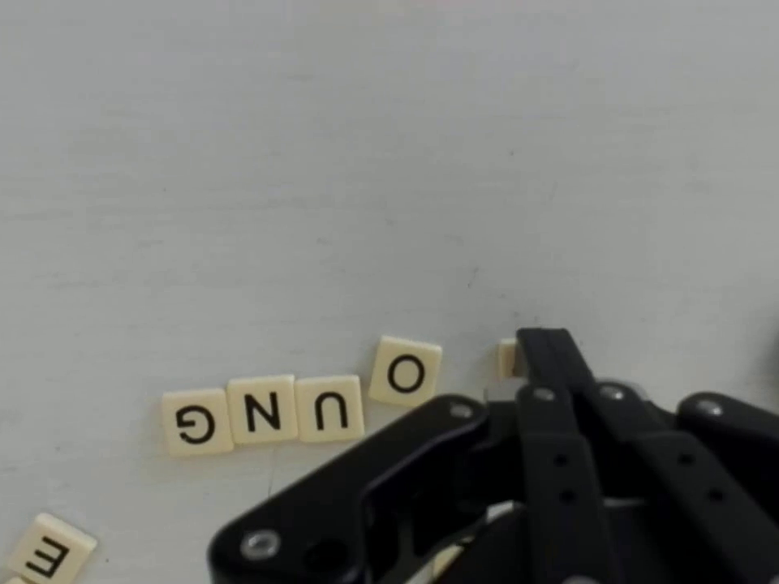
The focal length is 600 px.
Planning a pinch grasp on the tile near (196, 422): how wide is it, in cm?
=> 1.9
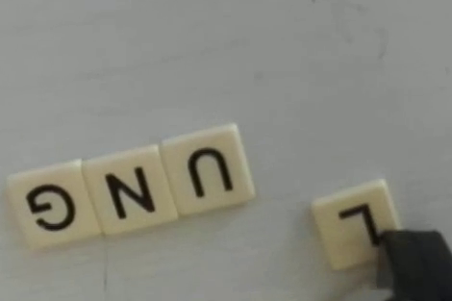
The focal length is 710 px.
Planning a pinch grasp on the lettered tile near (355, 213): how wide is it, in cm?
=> 1.9
